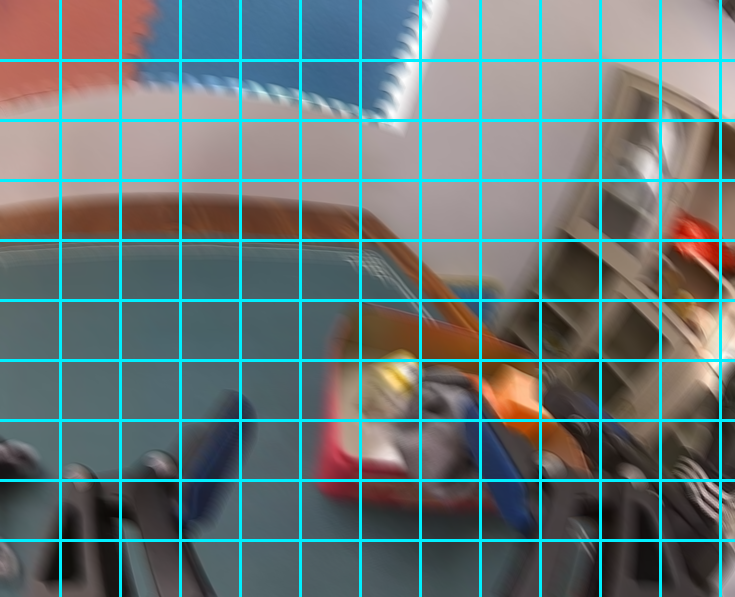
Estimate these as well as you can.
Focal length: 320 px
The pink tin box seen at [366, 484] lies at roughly 19.0 centimeters from the camera.
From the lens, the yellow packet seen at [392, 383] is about 24.8 centimeters away.
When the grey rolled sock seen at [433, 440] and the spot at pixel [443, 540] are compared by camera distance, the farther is the spot at pixel [443, 540].
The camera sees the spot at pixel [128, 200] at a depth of 47.6 centimeters.
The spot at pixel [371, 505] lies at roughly 20.8 centimeters from the camera.
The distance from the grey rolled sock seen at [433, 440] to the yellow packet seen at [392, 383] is 8.9 centimeters.
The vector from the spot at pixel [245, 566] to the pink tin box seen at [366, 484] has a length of 10.3 centimeters.
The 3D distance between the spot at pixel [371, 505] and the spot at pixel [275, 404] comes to 11.9 centimeters.
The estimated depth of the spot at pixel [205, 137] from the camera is 51.2 centimeters.
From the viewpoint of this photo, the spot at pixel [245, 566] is 13.9 centimeters away.
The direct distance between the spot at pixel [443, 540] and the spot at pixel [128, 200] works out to 71.5 centimeters.
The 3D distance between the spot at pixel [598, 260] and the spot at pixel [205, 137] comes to 168.0 centimeters.
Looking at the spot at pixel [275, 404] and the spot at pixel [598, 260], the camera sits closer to the spot at pixel [275, 404].
